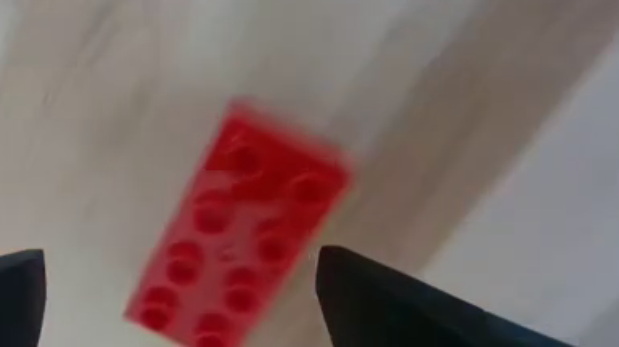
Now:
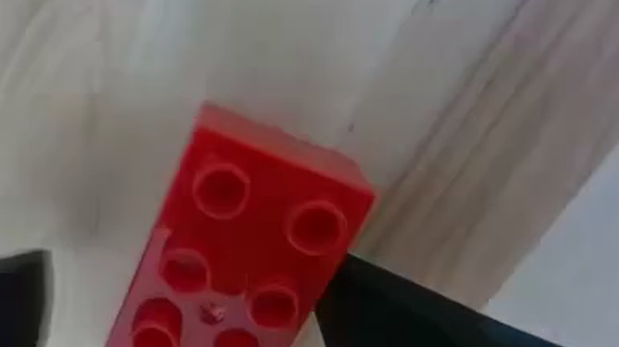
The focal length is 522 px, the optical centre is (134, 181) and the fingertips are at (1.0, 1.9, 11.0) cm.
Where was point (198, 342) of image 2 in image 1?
[214, 275]
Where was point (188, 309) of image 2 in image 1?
[209, 249]
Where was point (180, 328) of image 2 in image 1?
[202, 263]
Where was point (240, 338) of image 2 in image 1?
[246, 272]
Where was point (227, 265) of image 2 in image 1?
[241, 218]
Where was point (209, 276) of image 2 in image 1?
[226, 225]
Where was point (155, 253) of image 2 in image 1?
[188, 203]
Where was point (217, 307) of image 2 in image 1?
[230, 249]
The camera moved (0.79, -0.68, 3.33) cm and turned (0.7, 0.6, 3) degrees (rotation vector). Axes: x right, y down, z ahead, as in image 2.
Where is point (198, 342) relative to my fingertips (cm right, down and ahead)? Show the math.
Same point in image 1: (214, 275)
Lens distortion: small
With the camera's turn undone = (214, 275) rotated by (-0.7, -0.6, -3) degrees = (214, 277)
Parallax in y = 277 - 342 = -65 px
Pixels from centre = 277 - 181 = 96 px
Depth = (focal length * move down - pixels from centre * move ahead) / parallax = (522 * (-0.68) - 96 * 3.33) / (-65) = (-354.96 - 319.68) / (-65) = -674.64 / (-65) = 10.4 cm
Right of the camera = (x - centre x) * depth / focal length = (198 - 134) * 10.4 / 522 = 1.3 cm
Down from the camera = (y - centre y) * depth / focal length = (342 - 181) * 10.4 / 522 = 3.2 cm
From the fingertips = (right, down, depth) - fingertips = (1.3, 3.2, 10.4) - (1.0, 1.9, 11.0) = (0.3, 1.3, -0.6) cm
Between the fingers? maybe
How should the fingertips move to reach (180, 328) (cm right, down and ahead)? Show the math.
Same point in image 1: (202, 263)
Lens distortion: small
With the camera's turn undone = (202, 263) rotated by (-0.7, -0.6, -3) degrees = (201, 266)
Parallax in y = 266 - 328 = -62 px
Pixels from centre = 266 - 181 = 85 px
Depth = (focal length * move down - pixels from centre * move ahead) / parallax = (522 * (-0.68) - 85 * 3.33) / (-62) = (-354.96 - 283.05) / (-62) = -638.01 / (-62) = 10.3 cm
Right of the camera = (x - centre x) * depth / focal length = (180 - 134) * 10.3 / 522 = 0.9 cm
Down from the camera = (y - centre y) * depth / focal length = (328 - 181) * 10.3 / 522 = 2.9 cm
From the fingertips = (right, down, depth) - fingertips = (0.9, 2.9, 10.3) - (1.0, 1.9, 11.0) = (-0.1, 1.0, -0.7) cm
Between the fingers? yes
